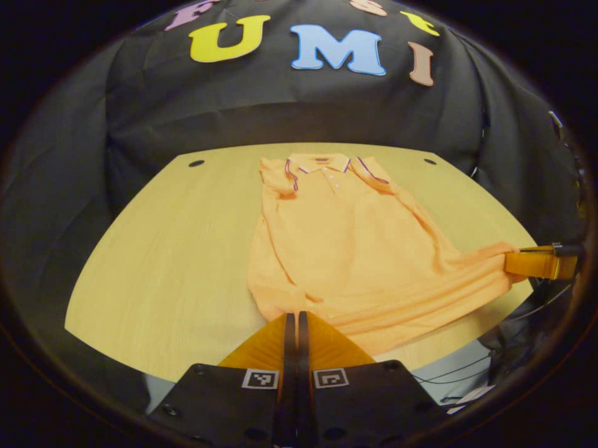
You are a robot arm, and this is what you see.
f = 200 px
If I'm looking through this camera, how far away is the orange shirt @ column 344, row 249? Measure in cm. Answer in a sentence. From where the picture was taken, the orange shirt @ column 344, row 249 is about 29.7 centimeters away.
depth of the wooden table @ column 170, row 261
Measure in cm. Answer in a sentence. Seen from the camera, the wooden table @ column 170, row 261 lies at a depth of 27.3 centimeters.
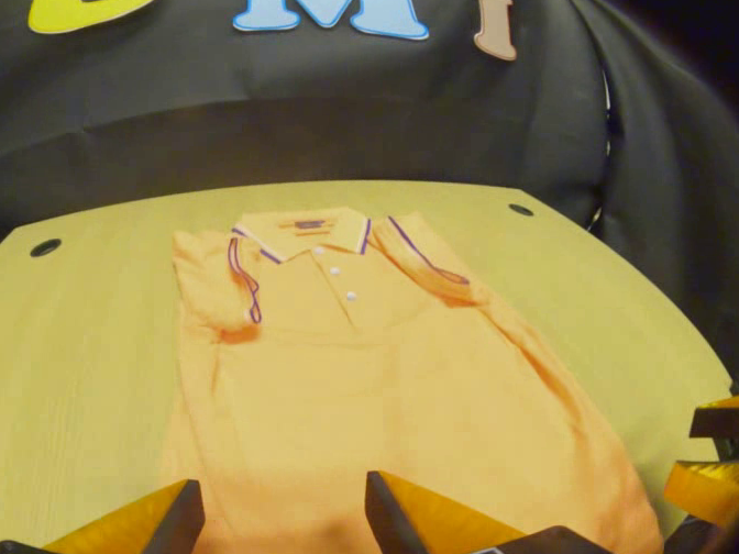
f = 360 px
If I'm looking through this camera, how far away is the orange shirt @ column 343, row 383? Measure in cm. Answer in a sentence. From where the picture was taken, the orange shirt @ column 343, row 383 is about 24.6 centimeters away.
depth of pixel column 326, row 330
Measure in cm. Answer in a sentence. Seen from the camera, pixel column 326, row 330 lies at a depth of 29.3 centimeters.
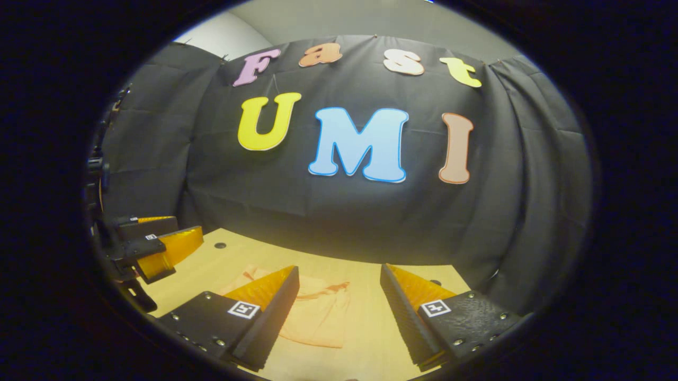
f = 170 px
If I'm looking through this camera, how far away is pixel column 356, row 277? Measure in cm. Answer in a sentence. From where the picture was taken, pixel column 356, row 277 is about 49.9 centimeters away.
depth of pixel column 269, row 199
Measure in cm. Answer in a sentence. Seen from the camera, pixel column 269, row 199 lies at a depth of 64.4 centimeters.
